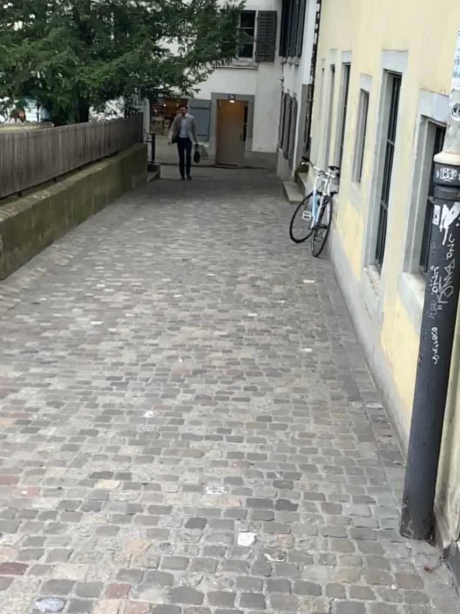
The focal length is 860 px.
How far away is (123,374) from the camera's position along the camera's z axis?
4951 mm

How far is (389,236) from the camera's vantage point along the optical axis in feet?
16.1

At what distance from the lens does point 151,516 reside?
3.29 m

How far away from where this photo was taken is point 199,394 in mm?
4665

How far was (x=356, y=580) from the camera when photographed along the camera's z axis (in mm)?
2854

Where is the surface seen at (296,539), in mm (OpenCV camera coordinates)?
(240, 844, 3117)

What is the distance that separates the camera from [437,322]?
10.1 ft

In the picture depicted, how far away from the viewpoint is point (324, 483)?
3602 mm

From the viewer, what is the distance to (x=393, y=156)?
489 cm

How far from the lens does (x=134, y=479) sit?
362 cm
